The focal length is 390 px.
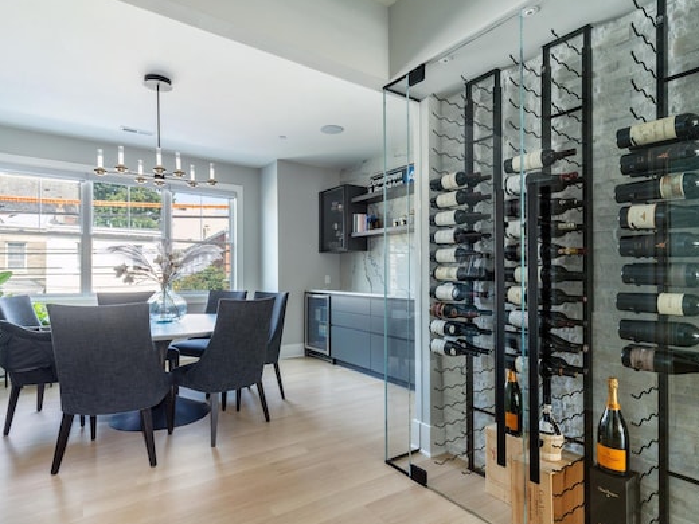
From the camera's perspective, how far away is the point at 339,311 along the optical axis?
4.69 metres

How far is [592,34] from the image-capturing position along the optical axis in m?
1.73

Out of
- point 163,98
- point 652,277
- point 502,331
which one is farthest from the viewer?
point 163,98

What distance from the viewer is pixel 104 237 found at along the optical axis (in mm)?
4458

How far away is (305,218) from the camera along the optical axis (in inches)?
210

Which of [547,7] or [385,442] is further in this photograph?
[385,442]

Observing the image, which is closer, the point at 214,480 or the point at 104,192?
the point at 214,480

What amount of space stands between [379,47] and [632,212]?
1546 mm

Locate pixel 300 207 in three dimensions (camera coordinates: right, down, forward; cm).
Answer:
(-67, -73, 530)

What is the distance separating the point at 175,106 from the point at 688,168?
3.50 metres

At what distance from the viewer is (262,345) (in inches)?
107

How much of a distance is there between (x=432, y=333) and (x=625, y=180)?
119 centimetres

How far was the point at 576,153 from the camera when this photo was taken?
178cm

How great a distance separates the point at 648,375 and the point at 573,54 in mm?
1420

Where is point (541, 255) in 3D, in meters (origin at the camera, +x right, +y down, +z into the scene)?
(0.86, -0.02, 1.77)

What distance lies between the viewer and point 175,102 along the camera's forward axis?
330 centimetres

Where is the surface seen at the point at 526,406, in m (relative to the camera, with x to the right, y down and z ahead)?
(0.76, 0.63, 1.69)

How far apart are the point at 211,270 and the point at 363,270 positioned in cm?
203

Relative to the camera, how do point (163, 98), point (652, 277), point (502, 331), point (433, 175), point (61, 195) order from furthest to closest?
point (61, 195) > point (163, 98) > point (433, 175) > point (502, 331) > point (652, 277)

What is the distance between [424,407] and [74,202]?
4.34 meters

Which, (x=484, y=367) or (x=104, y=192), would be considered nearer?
(x=484, y=367)

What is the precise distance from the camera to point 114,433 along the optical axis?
8.74ft

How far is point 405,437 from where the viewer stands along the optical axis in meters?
2.37
